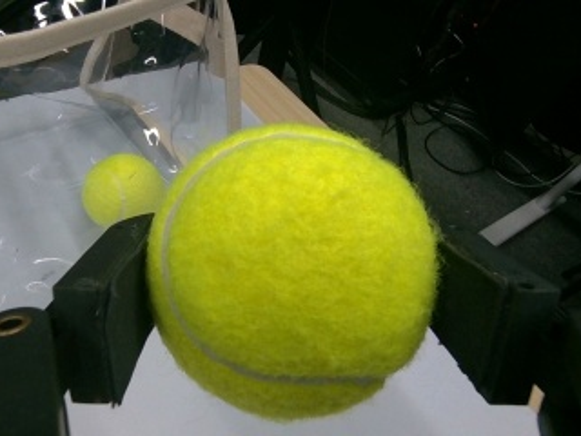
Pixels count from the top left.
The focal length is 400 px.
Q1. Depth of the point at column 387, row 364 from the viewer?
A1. Depth: 7.6 cm.

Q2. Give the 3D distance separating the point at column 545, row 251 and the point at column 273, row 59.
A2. It comes to 115.1 cm.

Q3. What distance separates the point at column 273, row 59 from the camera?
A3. 148.5 cm, roughly.

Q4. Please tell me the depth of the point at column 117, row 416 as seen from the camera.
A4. It's 24.9 cm away.

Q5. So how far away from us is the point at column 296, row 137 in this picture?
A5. Its depth is about 8.1 cm.

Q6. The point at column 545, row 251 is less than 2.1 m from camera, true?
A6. Yes

